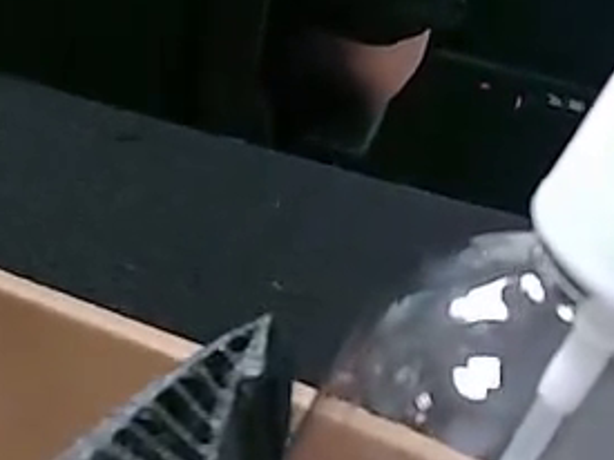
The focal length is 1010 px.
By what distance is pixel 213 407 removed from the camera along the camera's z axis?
107 mm

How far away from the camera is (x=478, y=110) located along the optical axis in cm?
160.2

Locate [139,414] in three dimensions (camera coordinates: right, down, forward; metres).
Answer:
(-0.016, 0.018, 0.102)

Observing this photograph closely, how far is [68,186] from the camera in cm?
26.9

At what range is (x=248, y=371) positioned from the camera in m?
0.111

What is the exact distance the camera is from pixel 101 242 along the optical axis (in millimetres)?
252

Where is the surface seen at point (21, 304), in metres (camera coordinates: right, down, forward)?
(-0.040, 0.010, 0.146)

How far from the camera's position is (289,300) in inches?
9.57

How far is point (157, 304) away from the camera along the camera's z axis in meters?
0.235

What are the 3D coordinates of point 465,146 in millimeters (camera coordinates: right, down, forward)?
(258, -136, 1633)

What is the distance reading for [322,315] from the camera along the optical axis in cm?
24.0

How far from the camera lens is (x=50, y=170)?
0.898 ft
